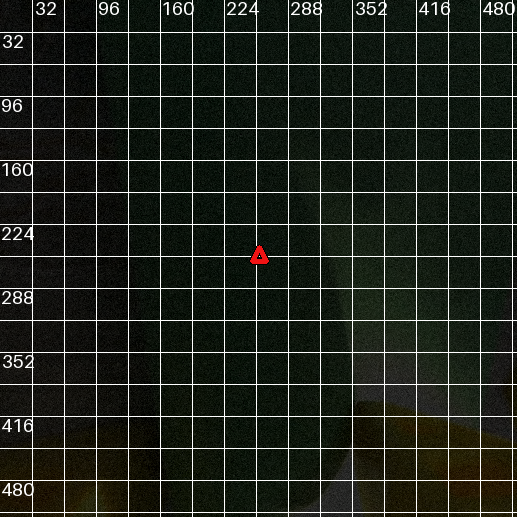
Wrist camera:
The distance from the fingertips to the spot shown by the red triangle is 1.5 inches.
